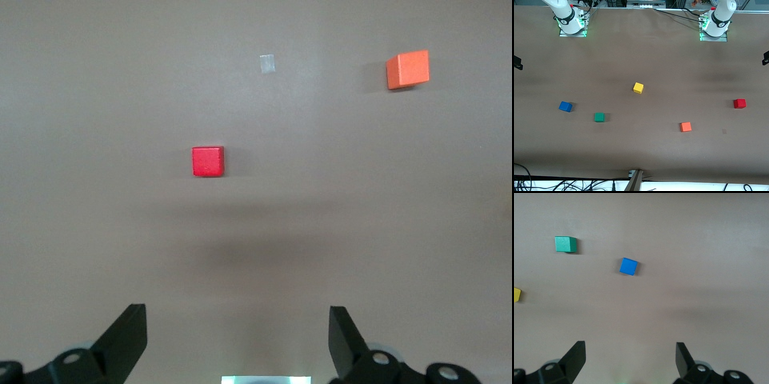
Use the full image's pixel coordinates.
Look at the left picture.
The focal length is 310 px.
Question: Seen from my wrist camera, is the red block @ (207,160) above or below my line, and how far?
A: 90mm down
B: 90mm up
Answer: B

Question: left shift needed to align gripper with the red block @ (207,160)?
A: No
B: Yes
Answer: B

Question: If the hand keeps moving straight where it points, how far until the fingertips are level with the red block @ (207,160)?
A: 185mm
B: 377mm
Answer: B

